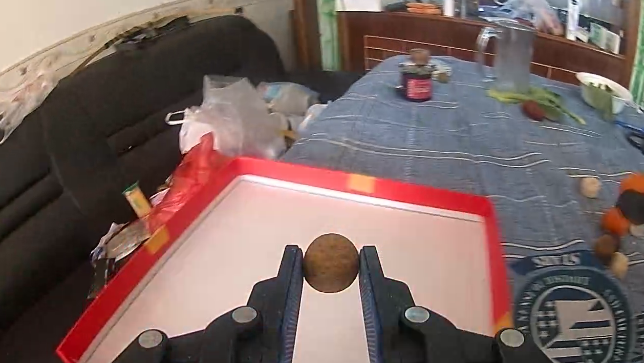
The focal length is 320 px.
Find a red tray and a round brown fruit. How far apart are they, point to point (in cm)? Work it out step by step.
Red tray: pixel (364, 185), depth ≈ 29.6 cm
Round brown fruit: pixel (331, 269), depth ≈ 11.2 cm
Gap in the image plane ≈ 3.9 cm
Depth gap = 29.6 - 11.2 = 18.4 cm
Distance = √(gap in the image plane² + depth gap²) = √(3.9² + 18.4²) = 18.8 cm
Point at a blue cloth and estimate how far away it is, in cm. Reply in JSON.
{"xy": [435, 144], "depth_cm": 40.0}
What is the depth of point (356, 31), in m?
1.281
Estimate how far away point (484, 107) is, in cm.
49.3
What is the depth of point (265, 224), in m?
0.273
